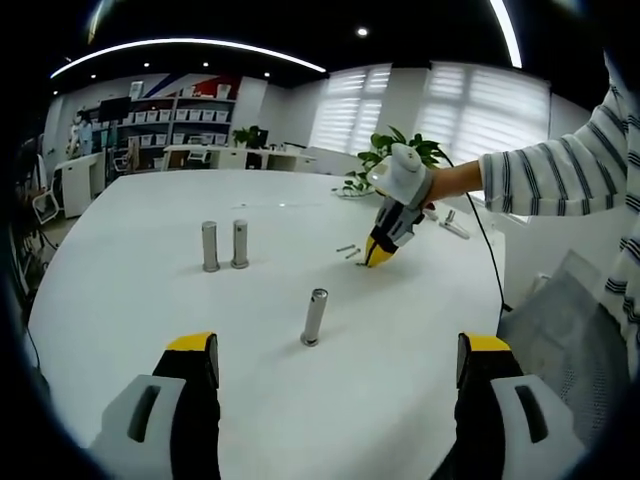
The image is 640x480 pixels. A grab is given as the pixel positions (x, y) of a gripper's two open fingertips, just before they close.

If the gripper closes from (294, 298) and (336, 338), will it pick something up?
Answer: Yes

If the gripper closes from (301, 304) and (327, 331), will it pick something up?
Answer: Yes

